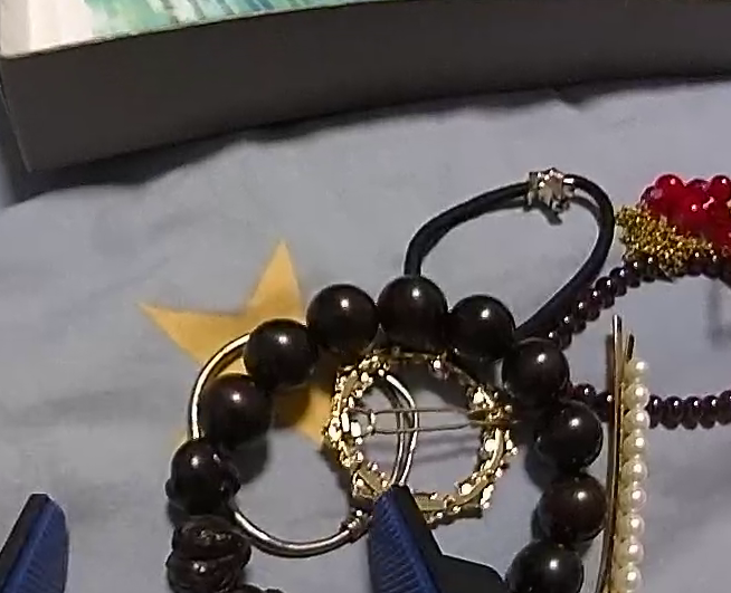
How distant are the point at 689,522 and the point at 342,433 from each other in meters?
0.080

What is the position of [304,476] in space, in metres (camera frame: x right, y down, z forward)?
(-0.011, 0.034, 0.128)

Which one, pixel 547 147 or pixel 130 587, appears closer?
pixel 130 587

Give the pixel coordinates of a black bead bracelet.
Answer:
(221, 583)

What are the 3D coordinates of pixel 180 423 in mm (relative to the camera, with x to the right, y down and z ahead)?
(-36, 25, 129)

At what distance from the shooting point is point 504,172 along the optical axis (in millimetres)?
185

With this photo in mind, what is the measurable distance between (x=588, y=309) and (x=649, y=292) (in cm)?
2.1

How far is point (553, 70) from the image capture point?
0.690 ft

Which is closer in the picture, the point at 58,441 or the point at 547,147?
the point at 58,441

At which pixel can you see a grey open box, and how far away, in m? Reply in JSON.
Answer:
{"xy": [377, 50], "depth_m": 0.180}

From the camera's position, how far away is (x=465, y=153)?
18.8cm

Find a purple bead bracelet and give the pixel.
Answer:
[722, 392]

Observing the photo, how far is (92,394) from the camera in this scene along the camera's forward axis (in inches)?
5.04

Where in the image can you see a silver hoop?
(278, 544)

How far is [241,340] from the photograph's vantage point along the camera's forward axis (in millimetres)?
141

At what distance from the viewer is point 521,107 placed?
0.675 ft

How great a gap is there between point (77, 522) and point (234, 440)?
33mm

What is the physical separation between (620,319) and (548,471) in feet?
0.139

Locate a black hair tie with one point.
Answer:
[514,246]

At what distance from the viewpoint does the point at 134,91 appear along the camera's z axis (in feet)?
0.524

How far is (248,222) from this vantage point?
16.2 centimetres

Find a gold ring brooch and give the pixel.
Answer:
(416,428)

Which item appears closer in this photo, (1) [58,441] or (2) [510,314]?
(1) [58,441]
